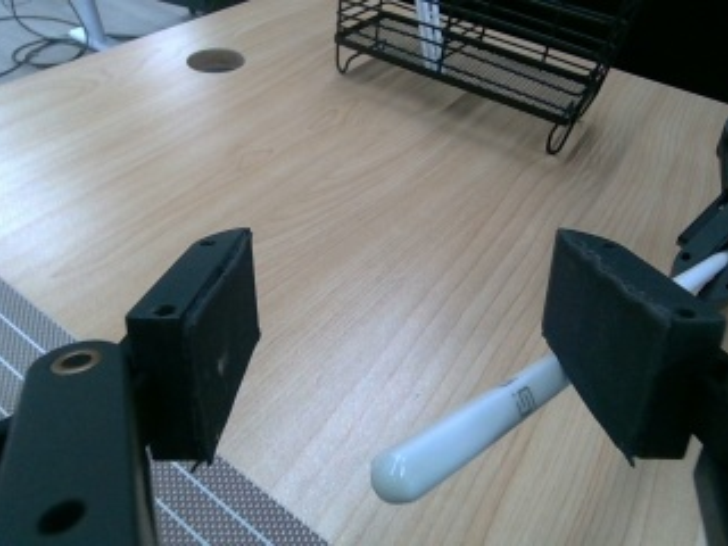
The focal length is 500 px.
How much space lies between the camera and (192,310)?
73 mm

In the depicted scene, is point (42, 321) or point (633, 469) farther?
point (42, 321)

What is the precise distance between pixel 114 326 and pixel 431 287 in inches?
6.11

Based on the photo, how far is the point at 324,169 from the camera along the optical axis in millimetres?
328

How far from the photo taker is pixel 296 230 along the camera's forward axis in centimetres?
28.5

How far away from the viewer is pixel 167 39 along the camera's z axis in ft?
1.489

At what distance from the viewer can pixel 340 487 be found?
0.611ft

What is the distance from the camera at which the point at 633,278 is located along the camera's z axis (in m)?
0.081

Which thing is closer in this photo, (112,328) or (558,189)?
(112,328)

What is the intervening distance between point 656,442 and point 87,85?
0.442m

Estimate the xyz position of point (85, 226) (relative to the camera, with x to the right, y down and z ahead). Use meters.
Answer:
(-0.155, -0.026, 0.276)

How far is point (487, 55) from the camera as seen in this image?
46.0cm

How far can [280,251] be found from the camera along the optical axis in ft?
0.892

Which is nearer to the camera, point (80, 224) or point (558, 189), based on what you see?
point (80, 224)

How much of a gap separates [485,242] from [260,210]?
13.4cm

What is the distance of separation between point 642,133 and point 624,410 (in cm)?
38.9

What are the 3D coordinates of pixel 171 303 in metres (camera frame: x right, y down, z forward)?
(-0.029, 0.005, 0.074)
